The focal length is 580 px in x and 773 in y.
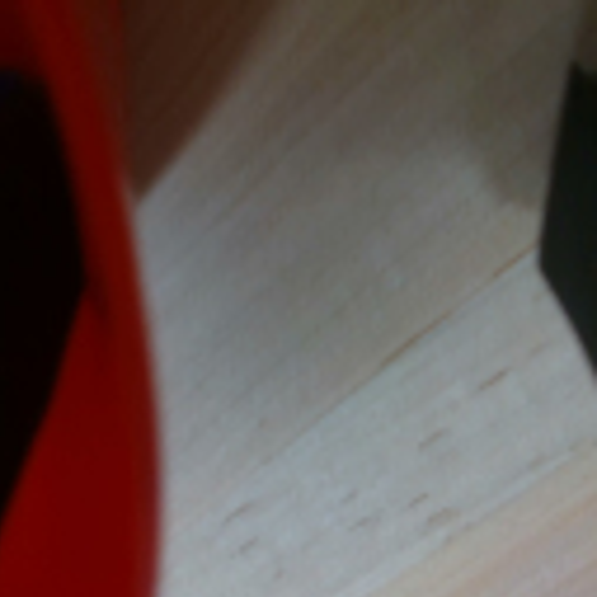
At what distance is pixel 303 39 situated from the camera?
0.063 meters

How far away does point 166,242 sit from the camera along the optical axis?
74 mm

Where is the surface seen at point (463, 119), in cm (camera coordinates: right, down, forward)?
(1.9, -1.6, 6.8)

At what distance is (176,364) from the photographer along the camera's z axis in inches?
3.26

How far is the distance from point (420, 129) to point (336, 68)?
0.012 meters

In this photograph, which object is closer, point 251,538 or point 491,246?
point 491,246

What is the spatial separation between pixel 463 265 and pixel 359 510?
3.9cm

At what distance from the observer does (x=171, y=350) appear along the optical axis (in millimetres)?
82

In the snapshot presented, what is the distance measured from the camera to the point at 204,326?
80mm

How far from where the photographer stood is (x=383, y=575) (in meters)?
0.107

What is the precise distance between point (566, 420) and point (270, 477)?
47 mm

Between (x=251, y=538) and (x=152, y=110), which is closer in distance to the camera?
(x=152, y=110)

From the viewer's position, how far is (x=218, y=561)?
0.339 ft

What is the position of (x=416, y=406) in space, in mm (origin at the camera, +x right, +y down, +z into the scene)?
(18, 12, 89)

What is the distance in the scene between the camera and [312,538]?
101 millimetres

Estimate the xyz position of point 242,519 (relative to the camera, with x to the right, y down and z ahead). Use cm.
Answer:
(-1.0, 2.8, 9.9)

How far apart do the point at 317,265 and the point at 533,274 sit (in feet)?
0.096

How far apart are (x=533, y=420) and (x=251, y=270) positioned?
0.048m

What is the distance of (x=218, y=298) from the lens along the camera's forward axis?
7.8 cm

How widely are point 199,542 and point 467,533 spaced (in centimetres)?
4.7
